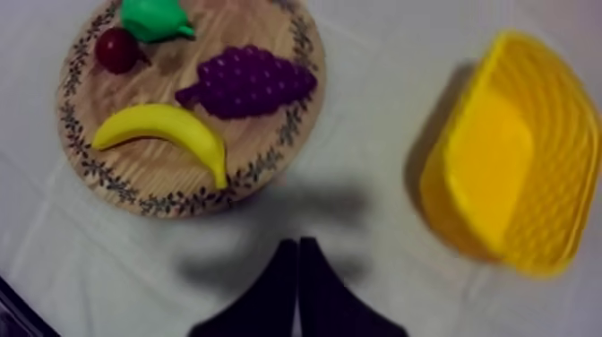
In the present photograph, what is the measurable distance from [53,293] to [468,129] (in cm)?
49.5

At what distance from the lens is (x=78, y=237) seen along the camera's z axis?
0.962ft

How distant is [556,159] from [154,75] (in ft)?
1.548

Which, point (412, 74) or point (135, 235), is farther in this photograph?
point (412, 74)

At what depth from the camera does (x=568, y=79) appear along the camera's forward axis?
0.982 feet

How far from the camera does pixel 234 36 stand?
357mm

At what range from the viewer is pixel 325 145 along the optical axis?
348mm

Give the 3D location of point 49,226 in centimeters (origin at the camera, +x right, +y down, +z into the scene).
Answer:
(-27.7, 6.0, 28.9)

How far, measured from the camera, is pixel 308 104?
0.340 metres

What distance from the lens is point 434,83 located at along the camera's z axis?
38.2 centimetres

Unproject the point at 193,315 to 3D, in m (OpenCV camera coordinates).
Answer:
(-0.111, 0.138, 0.297)

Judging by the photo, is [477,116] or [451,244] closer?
[451,244]

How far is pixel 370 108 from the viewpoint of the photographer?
36.2cm

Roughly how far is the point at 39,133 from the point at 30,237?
0.118 m

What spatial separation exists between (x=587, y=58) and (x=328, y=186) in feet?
1.723

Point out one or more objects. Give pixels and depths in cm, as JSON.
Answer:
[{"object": "yellow basket", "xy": [511, 161], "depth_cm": 37.4}]

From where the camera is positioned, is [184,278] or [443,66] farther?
[443,66]

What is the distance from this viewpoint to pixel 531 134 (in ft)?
1.248
